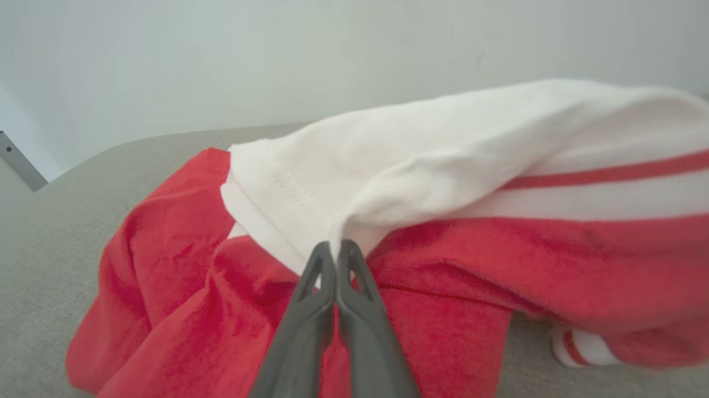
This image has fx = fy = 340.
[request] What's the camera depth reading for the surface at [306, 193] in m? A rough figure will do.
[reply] 0.12
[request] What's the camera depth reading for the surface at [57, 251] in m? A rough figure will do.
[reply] 0.26
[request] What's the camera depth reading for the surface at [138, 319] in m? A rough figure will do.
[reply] 0.15
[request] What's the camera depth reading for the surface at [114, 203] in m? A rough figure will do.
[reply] 0.31
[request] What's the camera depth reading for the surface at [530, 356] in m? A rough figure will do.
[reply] 0.11
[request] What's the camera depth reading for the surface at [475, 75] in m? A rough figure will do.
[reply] 0.46
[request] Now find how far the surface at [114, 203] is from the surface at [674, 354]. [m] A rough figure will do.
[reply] 0.38
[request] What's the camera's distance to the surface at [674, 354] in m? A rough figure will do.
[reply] 0.08
